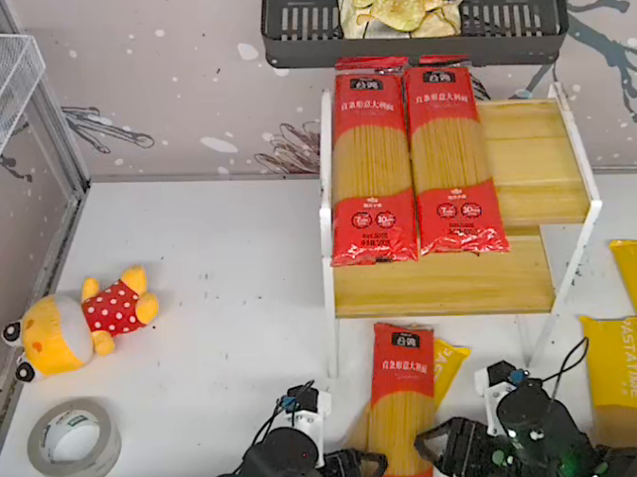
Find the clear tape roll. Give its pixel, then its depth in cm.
(76, 441), 91.1 cm
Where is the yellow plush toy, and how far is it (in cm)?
(56, 332), 94.5 cm
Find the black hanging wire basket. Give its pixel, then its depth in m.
(513, 13), 0.963 m
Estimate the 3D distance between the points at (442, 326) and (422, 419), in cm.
16.6
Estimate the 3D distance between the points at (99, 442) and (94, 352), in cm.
14.4
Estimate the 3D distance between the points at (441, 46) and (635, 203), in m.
0.538
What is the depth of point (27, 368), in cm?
94.6
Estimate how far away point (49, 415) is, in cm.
90.2
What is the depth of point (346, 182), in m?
0.735
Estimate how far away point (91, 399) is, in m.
0.962
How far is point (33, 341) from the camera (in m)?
0.944
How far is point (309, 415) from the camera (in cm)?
79.5
